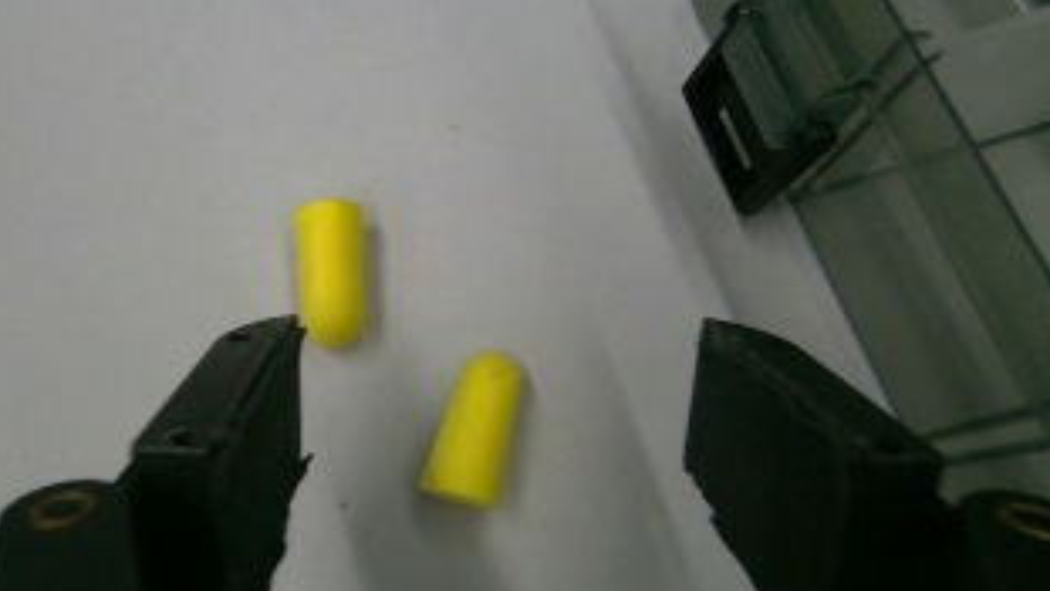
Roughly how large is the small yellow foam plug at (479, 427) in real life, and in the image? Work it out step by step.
Physical size ≈ 2.5 cm
Opposite edges: (455, 502), (504, 354)
Apparent size = √((504 − 455)² + (502 − 354)²) = 156 px
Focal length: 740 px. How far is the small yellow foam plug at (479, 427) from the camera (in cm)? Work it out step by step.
Distance = focal length × physical size / apparent size = 740 × 2.5 / 156 = 11.9 cm
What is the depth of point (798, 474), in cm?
7.0
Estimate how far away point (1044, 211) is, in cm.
13.0
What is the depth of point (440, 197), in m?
0.138
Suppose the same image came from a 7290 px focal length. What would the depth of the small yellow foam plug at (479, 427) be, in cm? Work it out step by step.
Distance = focal length × physical size / apparent size = 7290 × 2.5 / 156 = 116.8 cm
